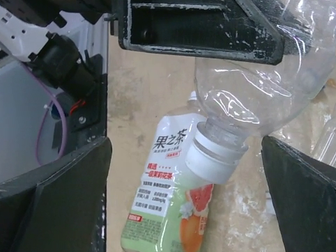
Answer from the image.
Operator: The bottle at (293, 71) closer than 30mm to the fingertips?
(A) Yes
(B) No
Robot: (B)
